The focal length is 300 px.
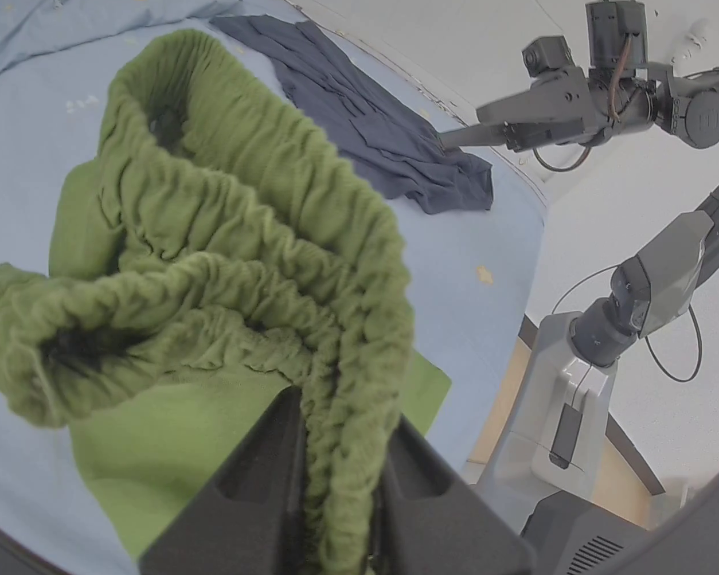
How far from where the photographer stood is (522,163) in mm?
682

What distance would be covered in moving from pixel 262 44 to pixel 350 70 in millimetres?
205

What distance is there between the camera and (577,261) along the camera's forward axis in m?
0.776

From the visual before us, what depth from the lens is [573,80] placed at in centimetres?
15.4

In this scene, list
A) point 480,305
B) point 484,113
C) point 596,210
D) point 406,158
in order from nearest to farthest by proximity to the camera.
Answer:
point 484,113, point 480,305, point 406,158, point 596,210

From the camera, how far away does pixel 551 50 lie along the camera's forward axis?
17.5 cm

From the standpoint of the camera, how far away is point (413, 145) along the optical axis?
1.634ft

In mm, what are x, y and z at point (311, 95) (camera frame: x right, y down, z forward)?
(-81, -336, 448)

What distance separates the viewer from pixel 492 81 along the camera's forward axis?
60.3cm

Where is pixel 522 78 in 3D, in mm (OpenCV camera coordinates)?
(411, -485, 562)

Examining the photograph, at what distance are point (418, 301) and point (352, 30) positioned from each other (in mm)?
857

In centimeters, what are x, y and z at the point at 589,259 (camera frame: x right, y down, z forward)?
(67.3, -5.4, 75.2)

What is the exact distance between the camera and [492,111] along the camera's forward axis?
15.8 cm

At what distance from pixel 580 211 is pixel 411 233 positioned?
23.37 inches

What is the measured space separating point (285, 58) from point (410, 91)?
0.339 meters

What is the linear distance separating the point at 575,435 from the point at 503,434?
9.9 centimetres

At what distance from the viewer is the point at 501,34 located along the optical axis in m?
0.516

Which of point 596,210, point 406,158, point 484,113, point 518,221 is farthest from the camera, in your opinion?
point 596,210

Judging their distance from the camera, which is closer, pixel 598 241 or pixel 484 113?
pixel 484 113

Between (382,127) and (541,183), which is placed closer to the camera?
(382,127)

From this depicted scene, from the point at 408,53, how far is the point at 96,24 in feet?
2.535

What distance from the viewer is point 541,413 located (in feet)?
1.140
